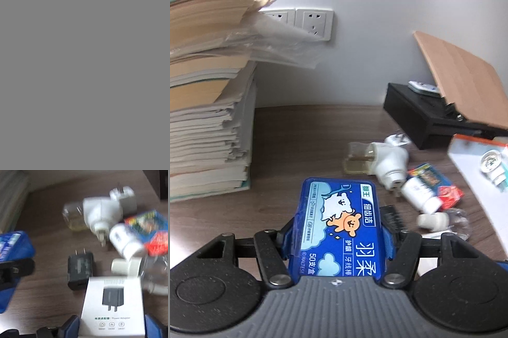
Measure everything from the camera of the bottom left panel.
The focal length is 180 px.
Operator: Longest visible extent of the black charger at pixel (80, 271)? Tell me briefly.
Robot: around 1.9 in
Operator: Which would the camera see as farther away: the white bottle at pixel (125, 241) or the white power adapter box at pixel (113, 313)? Answer in a sentence.
Robot: The white bottle is deeper.
